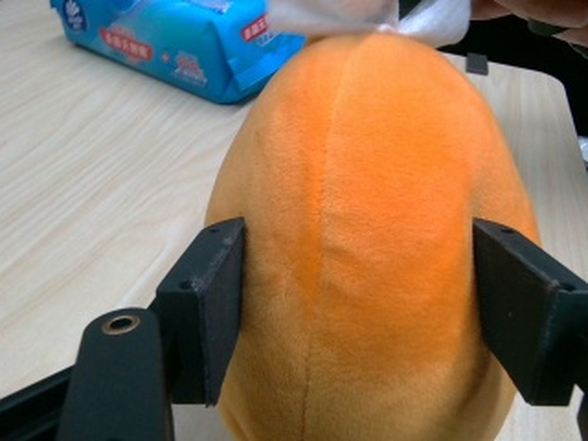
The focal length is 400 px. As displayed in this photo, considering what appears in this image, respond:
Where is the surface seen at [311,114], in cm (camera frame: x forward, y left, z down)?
(8.8, -0.4, -2.3)

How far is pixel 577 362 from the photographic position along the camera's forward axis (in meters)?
0.07

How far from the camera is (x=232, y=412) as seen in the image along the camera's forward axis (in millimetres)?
88

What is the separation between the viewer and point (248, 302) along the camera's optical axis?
0.280 feet

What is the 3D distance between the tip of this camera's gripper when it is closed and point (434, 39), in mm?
78

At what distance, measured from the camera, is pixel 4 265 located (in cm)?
19.6

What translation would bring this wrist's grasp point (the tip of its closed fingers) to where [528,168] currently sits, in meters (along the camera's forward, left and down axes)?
(0.154, -0.145, -0.043)

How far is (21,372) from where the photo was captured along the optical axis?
0.523ft

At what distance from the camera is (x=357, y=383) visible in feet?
0.24

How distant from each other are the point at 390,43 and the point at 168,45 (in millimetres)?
242

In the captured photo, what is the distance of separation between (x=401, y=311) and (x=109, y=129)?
0.26 metres

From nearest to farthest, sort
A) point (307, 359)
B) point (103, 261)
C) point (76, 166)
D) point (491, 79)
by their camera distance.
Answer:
1. point (307, 359)
2. point (103, 261)
3. point (76, 166)
4. point (491, 79)

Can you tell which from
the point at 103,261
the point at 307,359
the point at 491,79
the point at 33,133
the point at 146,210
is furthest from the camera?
the point at 491,79

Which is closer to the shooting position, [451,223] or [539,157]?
[451,223]

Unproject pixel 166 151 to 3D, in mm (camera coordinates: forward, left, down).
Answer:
(263, 82, -45)

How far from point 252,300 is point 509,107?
329mm

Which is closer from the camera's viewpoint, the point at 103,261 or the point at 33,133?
the point at 103,261

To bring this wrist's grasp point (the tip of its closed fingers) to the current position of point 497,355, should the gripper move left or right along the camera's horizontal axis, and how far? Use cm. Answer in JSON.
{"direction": "right", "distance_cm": 2.4}

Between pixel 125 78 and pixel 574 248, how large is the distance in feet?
1.13

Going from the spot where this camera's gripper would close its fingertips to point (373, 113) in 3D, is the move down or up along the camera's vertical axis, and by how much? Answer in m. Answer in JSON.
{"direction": "up", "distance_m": 0.030}

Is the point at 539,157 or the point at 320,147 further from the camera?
the point at 539,157

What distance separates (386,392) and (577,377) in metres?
0.03

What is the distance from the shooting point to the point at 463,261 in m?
0.08

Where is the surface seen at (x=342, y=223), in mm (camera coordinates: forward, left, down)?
(79, -10, 1)

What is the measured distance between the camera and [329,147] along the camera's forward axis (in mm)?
84

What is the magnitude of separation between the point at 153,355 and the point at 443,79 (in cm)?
8.9

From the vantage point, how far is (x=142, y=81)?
33.1cm
